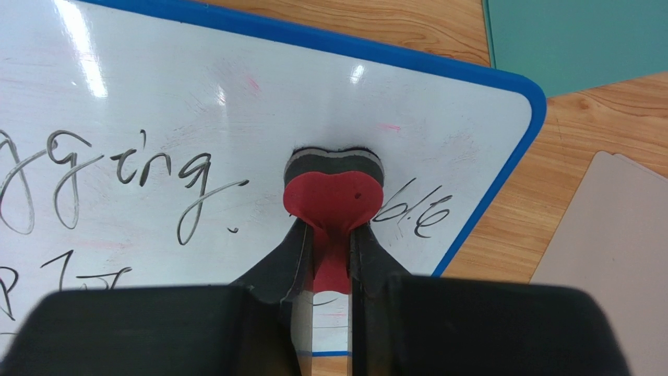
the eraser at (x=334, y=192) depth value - 116 millimetres.
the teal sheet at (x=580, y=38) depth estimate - 251 millimetres.
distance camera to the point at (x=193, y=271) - 165 millimetres.
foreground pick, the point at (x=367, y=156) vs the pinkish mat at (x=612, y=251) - The point at (x=367, y=156).
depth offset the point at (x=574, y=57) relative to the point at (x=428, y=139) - 121 millimetres.
